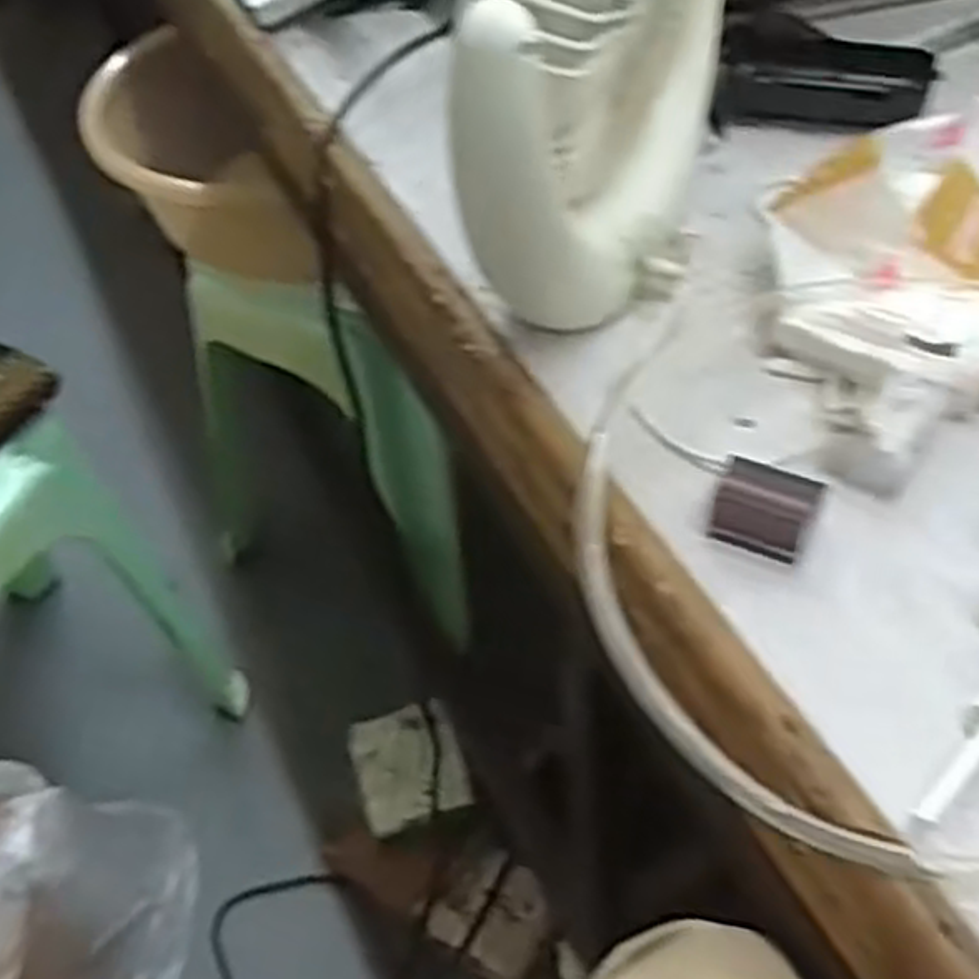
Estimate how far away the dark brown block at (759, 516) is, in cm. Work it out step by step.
Edges: (713, 488), (814, 521)
Physical size ≈ 3.9 cm
Size in the image = sqrt((814 - 713)^2 + (521 - 488)^2) = 106 px
Focal length ≈ 1170 px
Depth = focal length * physical size / size in the image = 1170 * 3.9 / 106 = 43.0 cm
